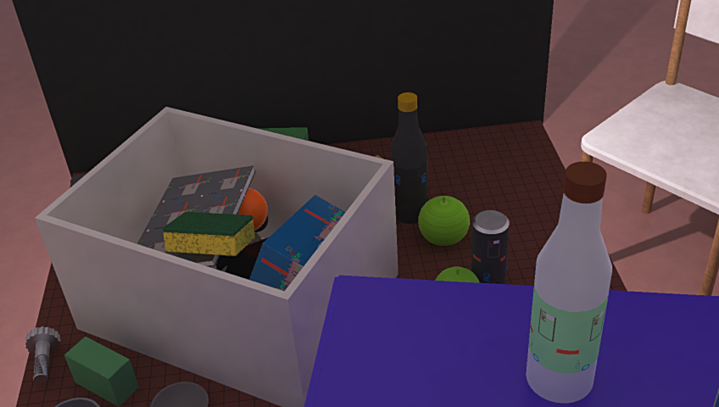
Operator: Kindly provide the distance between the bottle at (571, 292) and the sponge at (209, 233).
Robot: about 59.8 centimetres
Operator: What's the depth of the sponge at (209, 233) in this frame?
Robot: about 115.3 centimetres
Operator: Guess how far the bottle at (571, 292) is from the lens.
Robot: about 68.0 centimetres
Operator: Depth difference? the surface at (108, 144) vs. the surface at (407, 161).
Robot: about 24.3 centimetres
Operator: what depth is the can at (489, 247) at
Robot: about 125.1 centimetres
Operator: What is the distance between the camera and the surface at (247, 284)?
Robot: about 105.3 centimetres
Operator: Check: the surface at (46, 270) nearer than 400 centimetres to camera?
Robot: yes
